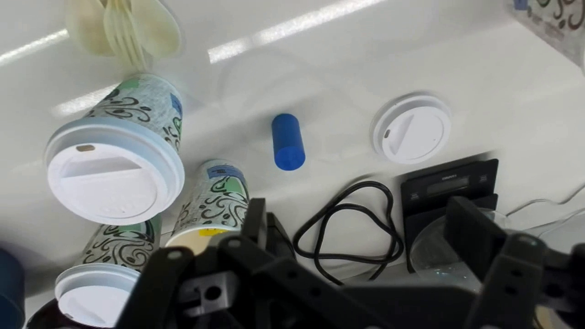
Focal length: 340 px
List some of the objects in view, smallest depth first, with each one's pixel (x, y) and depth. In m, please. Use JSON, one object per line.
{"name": "white plastic lid", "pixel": [114, 171], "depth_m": 0.221}
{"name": "patterned paper cup", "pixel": [149, 101], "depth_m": 0.266}
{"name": "beige plastic spoon", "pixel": [84, 18], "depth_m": 0.268}
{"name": "beige plastic spoon", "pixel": [157, 31], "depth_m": 0.282}
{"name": "patterned paper cup", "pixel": [94, 292], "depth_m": 0.287}
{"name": "white plastic lid", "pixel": [93, 294], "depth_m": 0.289}
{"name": "patterned paper cup", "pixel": [218, 203], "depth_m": 0.311}
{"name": "blue cylinder", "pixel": [289, 151], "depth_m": 0.312}
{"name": "white plastic lid", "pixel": [412, 128], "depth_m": 0.364}
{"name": "blue cylinder", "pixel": [12, 273], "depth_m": 0.428}
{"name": "black digital scale", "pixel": [424, 198], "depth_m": 0.429}
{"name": "clear glass container", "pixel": [432, 257], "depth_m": 0.452}

